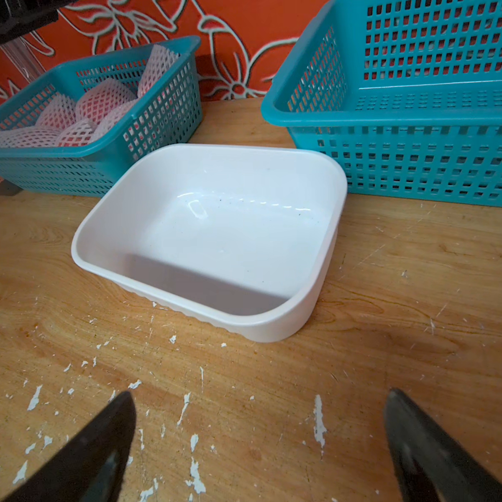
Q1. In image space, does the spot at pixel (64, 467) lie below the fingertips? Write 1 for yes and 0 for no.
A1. 1.

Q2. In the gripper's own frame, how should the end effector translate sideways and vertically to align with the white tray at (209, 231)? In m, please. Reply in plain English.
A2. It's 0.063 metres left and 0.045 metres down.

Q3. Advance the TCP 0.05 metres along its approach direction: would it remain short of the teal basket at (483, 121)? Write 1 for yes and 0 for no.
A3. 1

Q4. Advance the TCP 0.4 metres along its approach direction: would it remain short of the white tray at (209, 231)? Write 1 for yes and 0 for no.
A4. 0

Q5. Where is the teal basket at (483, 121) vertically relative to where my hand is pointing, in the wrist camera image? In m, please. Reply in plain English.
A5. Offset is 0.074 metres up.

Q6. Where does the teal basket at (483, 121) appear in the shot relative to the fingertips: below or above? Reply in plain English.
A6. The teal basket at (483, 121) appears above the fingertips in the shot.

